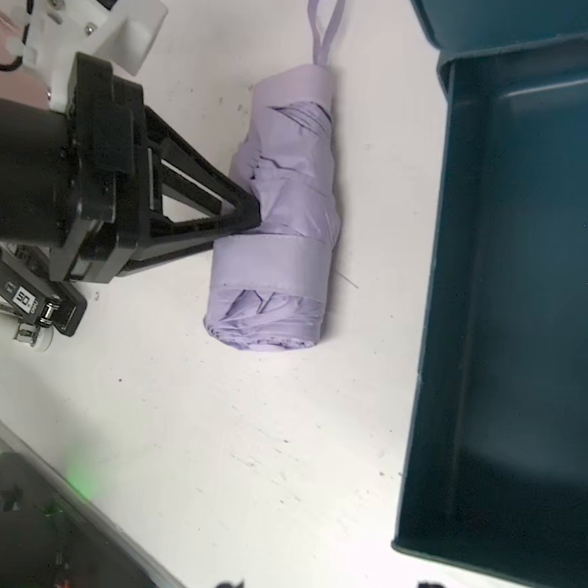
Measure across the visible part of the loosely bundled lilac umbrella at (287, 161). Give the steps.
True span ≈ 5.6 cm
Opposite edges: (238, 152), (333, 170)
Span in pixels = √((333 - 238)² + (170 - 152)²) = 97 px
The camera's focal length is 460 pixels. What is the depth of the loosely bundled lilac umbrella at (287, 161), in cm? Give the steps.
Depth = focal length × true span / span in pixels = 460 × 5.6 / 97 = 26.6 cm
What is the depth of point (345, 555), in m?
0.230
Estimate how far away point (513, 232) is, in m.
0.209
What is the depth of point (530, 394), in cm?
19.7
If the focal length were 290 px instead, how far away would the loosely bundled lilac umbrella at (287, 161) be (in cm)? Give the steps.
Depth = focal length × true span / span in pixels = 290 × 5.6 / 97 = 16.7 cm
